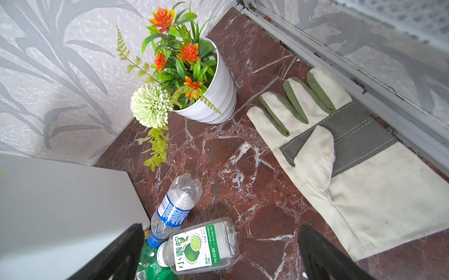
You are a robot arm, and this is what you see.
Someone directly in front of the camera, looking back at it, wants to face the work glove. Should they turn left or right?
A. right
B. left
B

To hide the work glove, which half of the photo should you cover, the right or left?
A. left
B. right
B

